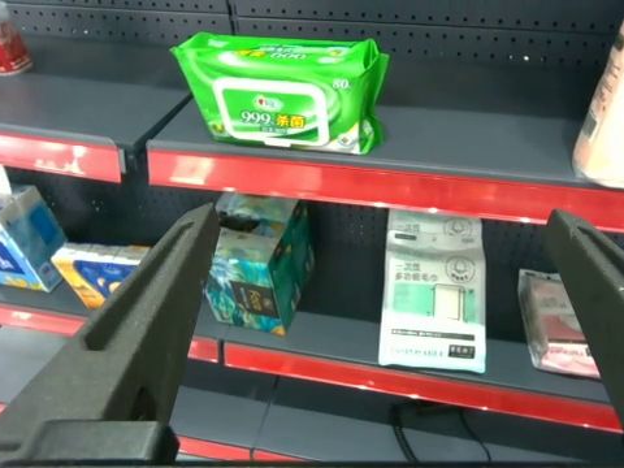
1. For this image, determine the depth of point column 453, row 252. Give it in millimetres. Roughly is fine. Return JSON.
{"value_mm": 696}
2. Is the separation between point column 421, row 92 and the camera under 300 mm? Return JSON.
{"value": false}
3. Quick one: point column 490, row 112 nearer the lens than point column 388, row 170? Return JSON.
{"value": false}
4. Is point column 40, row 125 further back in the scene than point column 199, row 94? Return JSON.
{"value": true}
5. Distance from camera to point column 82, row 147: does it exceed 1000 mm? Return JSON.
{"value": false}
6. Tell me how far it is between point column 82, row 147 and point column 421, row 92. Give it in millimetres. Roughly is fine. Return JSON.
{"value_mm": 399}
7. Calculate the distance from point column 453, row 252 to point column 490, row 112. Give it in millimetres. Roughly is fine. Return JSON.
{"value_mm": 264}
